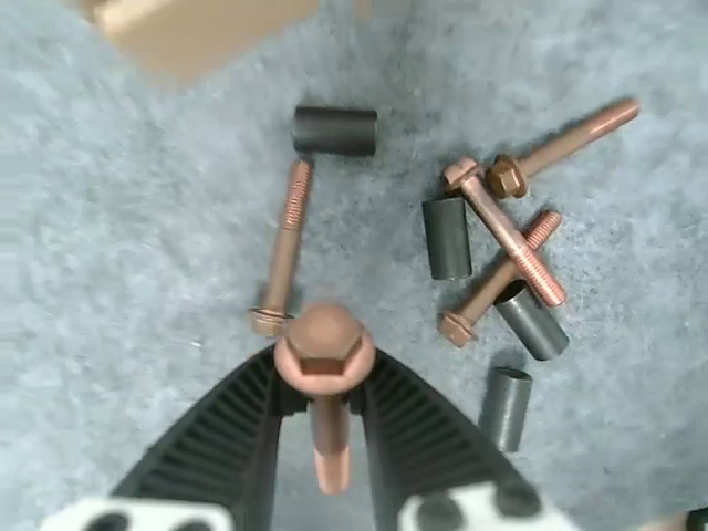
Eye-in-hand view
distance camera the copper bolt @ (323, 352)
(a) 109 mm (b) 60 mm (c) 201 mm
a
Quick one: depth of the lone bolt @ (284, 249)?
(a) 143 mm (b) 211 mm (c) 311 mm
b
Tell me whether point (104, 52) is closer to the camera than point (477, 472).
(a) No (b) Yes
a
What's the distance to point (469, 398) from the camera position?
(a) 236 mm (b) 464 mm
a
